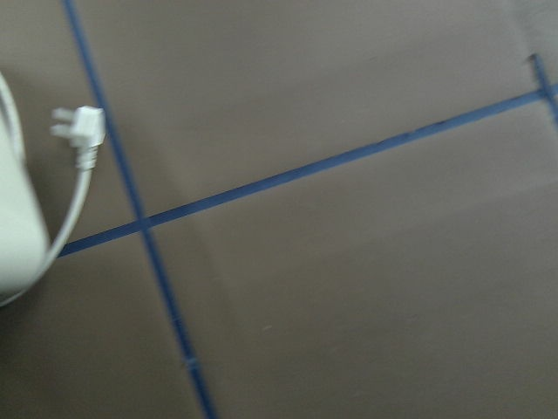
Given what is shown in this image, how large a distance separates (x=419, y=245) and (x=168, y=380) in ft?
0.847

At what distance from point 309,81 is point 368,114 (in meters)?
0.063

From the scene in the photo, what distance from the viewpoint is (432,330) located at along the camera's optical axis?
0.364 meters

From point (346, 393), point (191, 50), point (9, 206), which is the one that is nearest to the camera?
point (9, 206)

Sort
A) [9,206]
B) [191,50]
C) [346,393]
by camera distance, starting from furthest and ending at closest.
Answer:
[191,50], [346,393], [9,206]

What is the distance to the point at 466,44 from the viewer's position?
1.246 ft

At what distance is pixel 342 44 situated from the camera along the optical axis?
383 millimetres

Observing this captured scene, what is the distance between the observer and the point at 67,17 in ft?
1.283

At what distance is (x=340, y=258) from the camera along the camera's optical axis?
37.0cm

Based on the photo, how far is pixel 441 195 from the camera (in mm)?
372

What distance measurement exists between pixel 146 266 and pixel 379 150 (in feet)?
0.788

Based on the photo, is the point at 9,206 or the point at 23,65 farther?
the point at 23,65

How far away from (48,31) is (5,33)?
43 mm

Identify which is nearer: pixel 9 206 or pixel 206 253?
pixel 9 206

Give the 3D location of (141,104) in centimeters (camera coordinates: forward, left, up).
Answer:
(38.3, 13.0, 10.2)

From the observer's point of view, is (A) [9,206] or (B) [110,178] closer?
(A) [9,206]

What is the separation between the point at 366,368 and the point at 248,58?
12.03 inches

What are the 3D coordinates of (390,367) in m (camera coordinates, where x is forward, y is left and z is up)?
(0.363, -0.099, -0.140)

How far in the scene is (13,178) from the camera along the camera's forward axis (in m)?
0.338

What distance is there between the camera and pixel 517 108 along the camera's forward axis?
37.5cm

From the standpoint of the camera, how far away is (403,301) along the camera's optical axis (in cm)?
36.6

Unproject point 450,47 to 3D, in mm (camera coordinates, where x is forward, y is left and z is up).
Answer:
(380, -160, 154)

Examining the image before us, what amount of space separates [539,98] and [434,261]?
18.1cm
